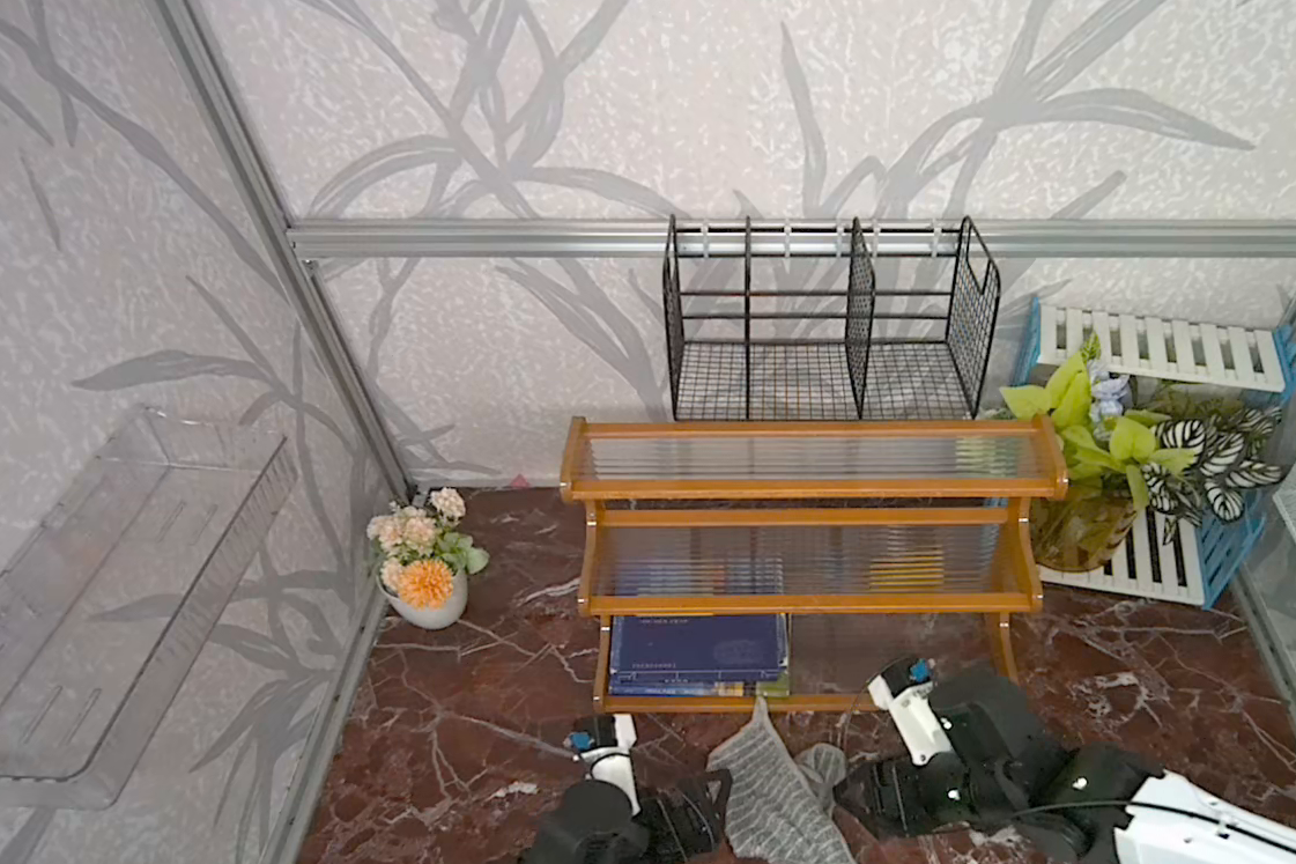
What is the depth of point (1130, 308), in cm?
106.5
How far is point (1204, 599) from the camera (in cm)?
108.7
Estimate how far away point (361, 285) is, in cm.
101.8
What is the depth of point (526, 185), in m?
0.935
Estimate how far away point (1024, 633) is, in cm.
107.6
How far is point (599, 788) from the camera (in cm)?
66.4
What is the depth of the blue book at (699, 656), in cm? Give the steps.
Endpoints: (607, 656), (791, 656)
Actual size ≈ 21.6 cm
Size in pixels = 791 − 607 = 184 px
Focal length ≈ 850 px
Distance from the camera = focal length × actual size ÷ size in pixels = 850 × 21.6 ÷ 184 = 99.8 cm
